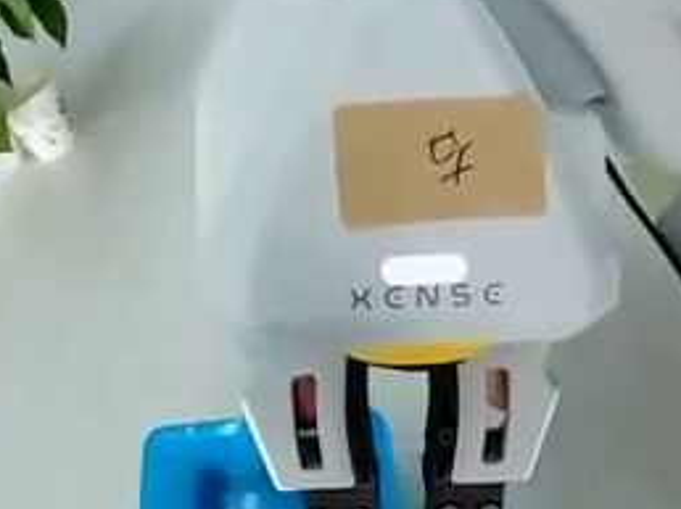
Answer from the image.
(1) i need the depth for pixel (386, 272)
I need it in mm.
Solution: Maybe 65 mm.
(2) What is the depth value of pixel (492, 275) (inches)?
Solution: I'd say 2.5 in.
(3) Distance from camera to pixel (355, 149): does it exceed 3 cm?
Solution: yes
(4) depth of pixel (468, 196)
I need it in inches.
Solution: 2.5 in.
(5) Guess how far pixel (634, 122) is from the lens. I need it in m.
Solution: That's 0.067 m.
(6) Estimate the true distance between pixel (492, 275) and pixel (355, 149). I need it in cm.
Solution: I get 2.2 cm.
